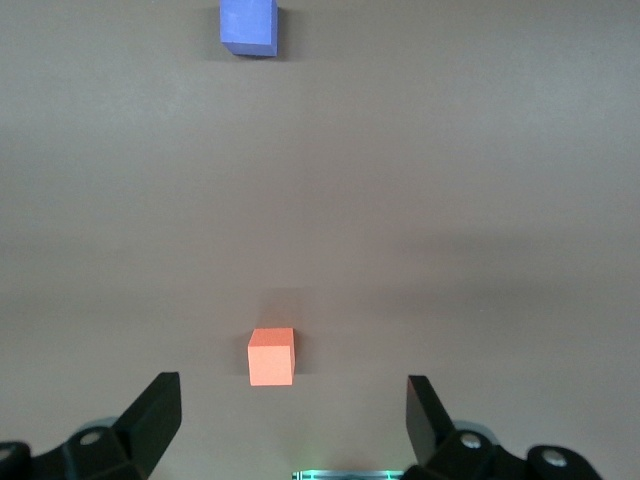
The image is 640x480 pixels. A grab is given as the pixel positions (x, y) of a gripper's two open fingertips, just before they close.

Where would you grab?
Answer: [[245, 354], [300, 354]]

